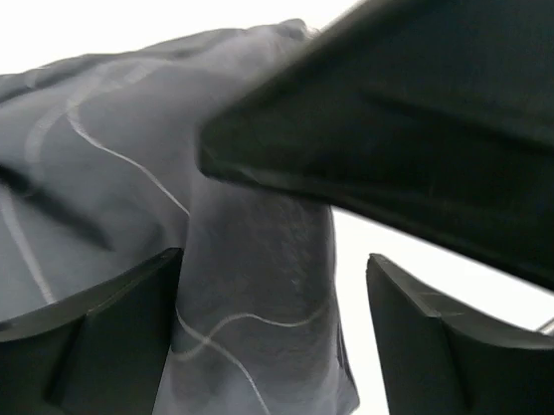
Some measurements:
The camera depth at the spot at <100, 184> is 18.1 centimetres.
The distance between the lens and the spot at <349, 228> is 39.7 centimetres.
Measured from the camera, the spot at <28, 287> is 18.0 centimetres away.
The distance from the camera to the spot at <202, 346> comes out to 13.2 centimetres.
